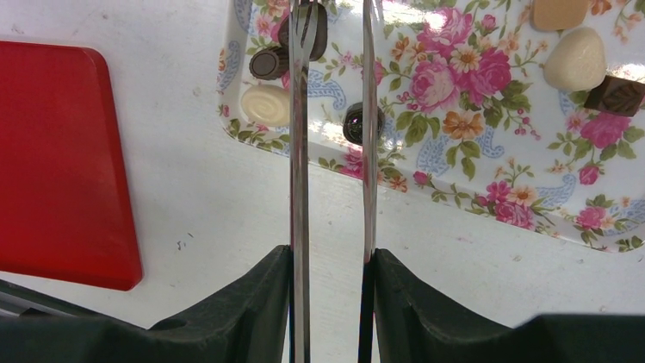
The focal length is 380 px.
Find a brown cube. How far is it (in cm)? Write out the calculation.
Location: (616, 97)
Opposite edges: (612, 114), (620, 78)
Span in pixels = sqrt((620 - 612)^2 + (114 - 78)^2) = 37 px
True span: about 1.9 cm
Distance = focal length * true span / span in pixels = 380 * 1.9 / 37 = 19.5 cm
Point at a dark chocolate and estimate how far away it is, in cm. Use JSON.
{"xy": [355, 114], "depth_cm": 23.5}
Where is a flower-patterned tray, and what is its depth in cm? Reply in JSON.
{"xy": [578, 172], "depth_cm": 24.1}
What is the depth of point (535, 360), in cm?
3.4
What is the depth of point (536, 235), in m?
0.265
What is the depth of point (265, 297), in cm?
9.2
